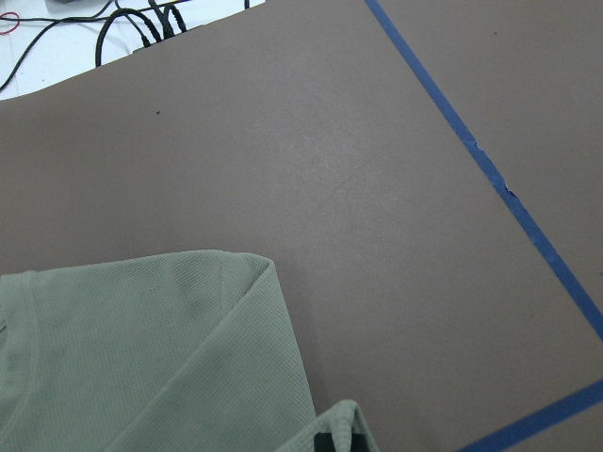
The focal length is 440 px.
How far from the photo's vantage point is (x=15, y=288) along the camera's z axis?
316 mm

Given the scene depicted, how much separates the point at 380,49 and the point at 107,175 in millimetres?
252

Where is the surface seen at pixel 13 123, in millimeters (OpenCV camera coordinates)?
(-256, -89, 385)

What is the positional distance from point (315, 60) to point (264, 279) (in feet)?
0.666

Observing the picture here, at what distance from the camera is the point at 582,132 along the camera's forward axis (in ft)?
1.061

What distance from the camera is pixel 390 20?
1.283 ft

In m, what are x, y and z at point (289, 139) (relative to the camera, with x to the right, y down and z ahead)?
(-0.010, -0.068, 0.348)

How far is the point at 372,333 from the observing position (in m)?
0.279

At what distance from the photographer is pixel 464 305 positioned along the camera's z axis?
0.281m

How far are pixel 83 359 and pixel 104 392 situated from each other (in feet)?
0.092

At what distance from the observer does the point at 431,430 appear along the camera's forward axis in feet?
0.829

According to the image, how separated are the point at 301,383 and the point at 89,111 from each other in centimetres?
29.4

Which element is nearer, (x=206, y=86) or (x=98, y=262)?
(x=98, y=262)

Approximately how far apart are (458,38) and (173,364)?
344 mm

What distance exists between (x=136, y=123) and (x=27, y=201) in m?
0.106

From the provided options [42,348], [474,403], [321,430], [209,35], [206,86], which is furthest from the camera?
[209,35]

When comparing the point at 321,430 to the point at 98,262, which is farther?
the point at 98,262

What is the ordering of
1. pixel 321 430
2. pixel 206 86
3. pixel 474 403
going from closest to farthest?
pixel 321 430 → pixel 474 403 → pixel 206 86

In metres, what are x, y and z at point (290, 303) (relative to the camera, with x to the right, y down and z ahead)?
(-0.008, 0.053, 0.294)

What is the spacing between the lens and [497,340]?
0.884ft

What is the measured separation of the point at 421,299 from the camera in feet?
0.935

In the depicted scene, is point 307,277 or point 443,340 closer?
point 443,340

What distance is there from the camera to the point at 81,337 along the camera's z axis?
0.296 meters
